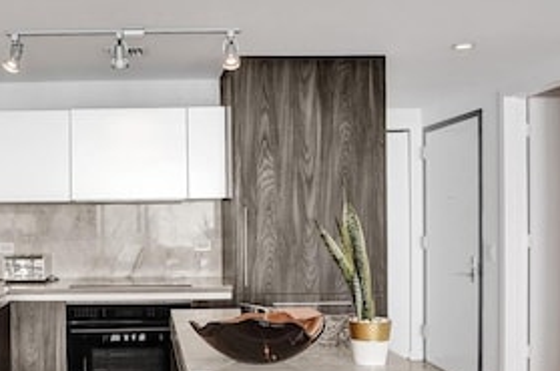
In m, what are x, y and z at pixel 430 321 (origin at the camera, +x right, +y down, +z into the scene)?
(1.30, 1.23, 6.02)

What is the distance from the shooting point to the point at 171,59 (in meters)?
4.00

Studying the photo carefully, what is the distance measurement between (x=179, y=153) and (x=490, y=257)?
8.15ft

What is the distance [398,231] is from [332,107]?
2221mm

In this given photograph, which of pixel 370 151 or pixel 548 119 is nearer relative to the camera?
pixel 370 151

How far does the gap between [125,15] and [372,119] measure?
6.01 ft

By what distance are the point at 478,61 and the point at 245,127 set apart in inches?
63.6

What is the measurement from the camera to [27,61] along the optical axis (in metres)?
3.83

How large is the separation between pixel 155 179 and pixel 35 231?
41.7 inches

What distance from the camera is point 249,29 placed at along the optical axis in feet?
11.4

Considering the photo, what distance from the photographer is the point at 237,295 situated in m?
4.02

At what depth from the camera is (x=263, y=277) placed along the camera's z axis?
4.07 meters

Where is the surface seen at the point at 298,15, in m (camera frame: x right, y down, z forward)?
(0.07, -0.86, 3.31)

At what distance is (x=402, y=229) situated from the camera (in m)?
6.12

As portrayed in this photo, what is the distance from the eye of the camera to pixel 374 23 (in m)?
3.54

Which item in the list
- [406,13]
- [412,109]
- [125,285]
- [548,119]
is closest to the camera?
[406,13]

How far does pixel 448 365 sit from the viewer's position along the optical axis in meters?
5.73

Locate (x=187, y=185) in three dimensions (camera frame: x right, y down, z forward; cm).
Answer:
(-63, 0, 421)

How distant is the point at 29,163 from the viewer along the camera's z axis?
4075mm

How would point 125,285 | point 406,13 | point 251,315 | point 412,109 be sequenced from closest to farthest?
point 251,315, point 406,13, point 125,285, point 412,109

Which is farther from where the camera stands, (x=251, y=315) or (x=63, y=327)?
(x=63, y=327)

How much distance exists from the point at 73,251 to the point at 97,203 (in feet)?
1.32
